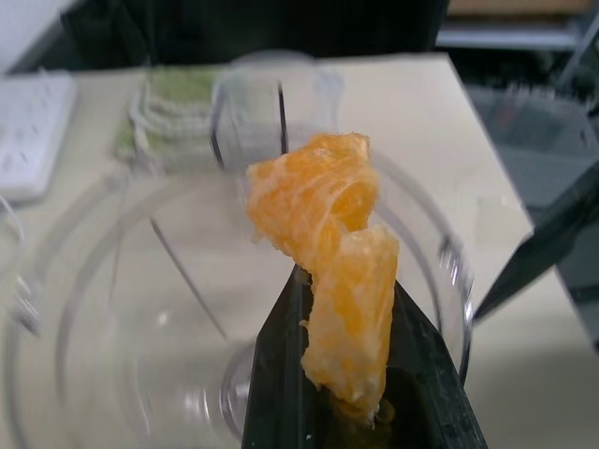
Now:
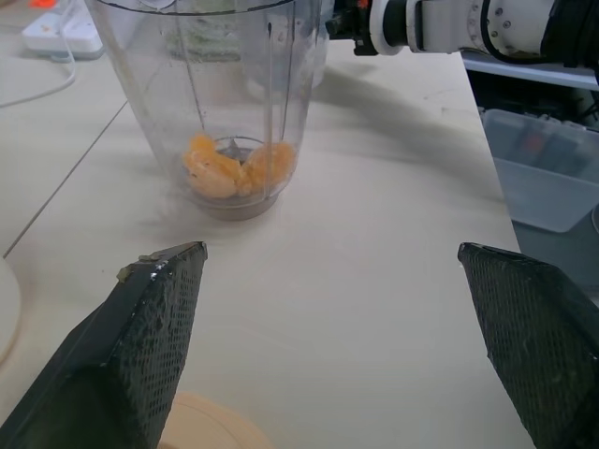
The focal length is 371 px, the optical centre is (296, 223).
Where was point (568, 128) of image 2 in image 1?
[538, 100]
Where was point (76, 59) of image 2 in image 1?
[16, 208]
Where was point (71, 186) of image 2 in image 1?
out of view
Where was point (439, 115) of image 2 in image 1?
[478, 214]
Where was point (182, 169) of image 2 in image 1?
out of view
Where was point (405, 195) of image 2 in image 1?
[482, 363]
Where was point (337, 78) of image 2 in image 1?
hidden
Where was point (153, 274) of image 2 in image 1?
on the gripper
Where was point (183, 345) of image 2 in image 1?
on the gripper
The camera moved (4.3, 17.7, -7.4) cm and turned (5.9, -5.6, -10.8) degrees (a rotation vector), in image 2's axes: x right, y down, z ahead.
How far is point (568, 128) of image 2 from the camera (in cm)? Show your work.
Match in image 1: (538, 100)
Lens distortion: too large to triangulate
Estimated depth: about 108.2 cm
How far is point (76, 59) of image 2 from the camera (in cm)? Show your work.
Match in image 1: (16, 208)
Lens distortion: small
With the camera's turn undone = (16, 208) rotated by (-5.9, 5.6, 10.8) degrees = (74, 200)
Parallax in y = 200 - 59 = 141 px
Pixels from centre = 200 - 223 = -23 px
Depth = (focal length * move down - pixels from centre * move ahead) / parallax = (371 * 17.7 - (-23) * (-7.4)) / 141 = (6566.7 - 170.2) / 141 = 6396.5 / 141 = 45.4 cm
